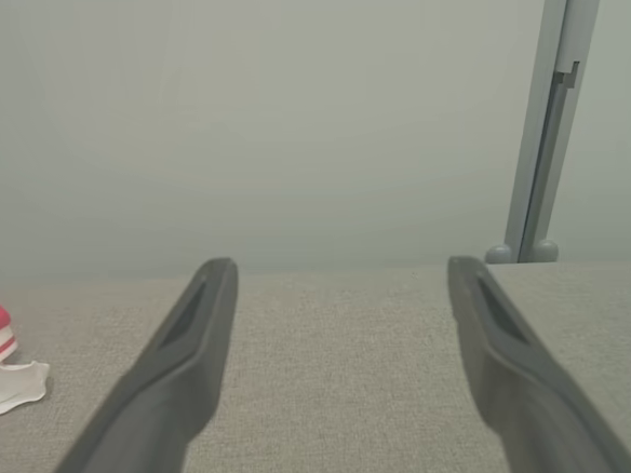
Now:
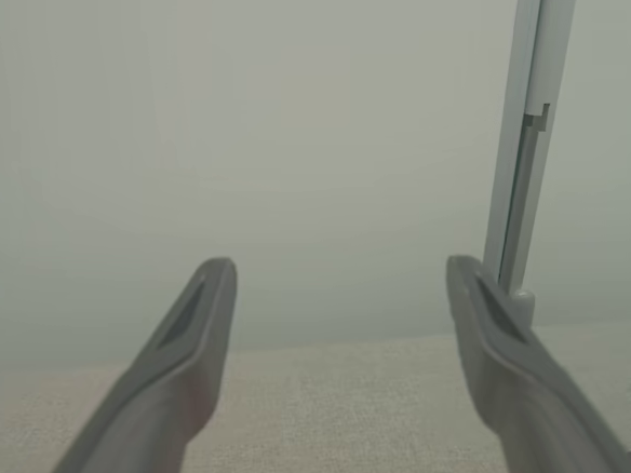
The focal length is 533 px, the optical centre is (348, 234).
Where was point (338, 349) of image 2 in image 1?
[372, 268]
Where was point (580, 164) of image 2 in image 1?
[606, 120]
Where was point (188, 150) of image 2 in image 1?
[242, 98]
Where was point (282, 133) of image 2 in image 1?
[326, 84]
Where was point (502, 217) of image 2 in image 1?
[529, 169]
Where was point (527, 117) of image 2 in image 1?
[557, 74]
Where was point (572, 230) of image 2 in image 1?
[596, 184]
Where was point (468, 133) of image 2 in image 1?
[499, 87]
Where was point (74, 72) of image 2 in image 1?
[144, 26]
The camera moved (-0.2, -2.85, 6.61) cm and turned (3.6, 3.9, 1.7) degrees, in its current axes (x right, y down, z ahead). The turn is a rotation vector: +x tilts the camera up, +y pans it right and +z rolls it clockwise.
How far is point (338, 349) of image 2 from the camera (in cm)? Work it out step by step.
Match in image 1: (372, 268)
Lens distortion: small
Corrected for the turn = (372, 268) rotated by (-3.6, -3.9, -1.7) degrees = (337, 302)
Parallax in y = 302 − 349 = -47 px
Pixels from centre = 302 − 234 = 68 px
Depth = (focal length × move down − pixels from centre × move ahead) / parallax = (533 × (-2.85) − 68 × 6.61) / (-47) = (-1519.05 − 449.48) / (-47) = -1968.53 / (-47) = 41.9 cm
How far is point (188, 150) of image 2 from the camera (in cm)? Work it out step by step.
Match in image 1: (242, 98)
Lens distortion: small
Corrected for the turn = (242, 98) rotated by (-3.6, -3.9, -1.7) degrees = (202, 135)
Parallax in y = 135 − 150 = -15 px
Pixels from centre = 135 − 234 = -99 px
Depth = (focal length × move down − pixels from centre × move ahead) / parallax = (533 × (-2.85) − (-99) × 6.61) / (-15) = (-1519.05 − (-654.39)) / (-15) = -864.66 / (-15) = 57.6 cm
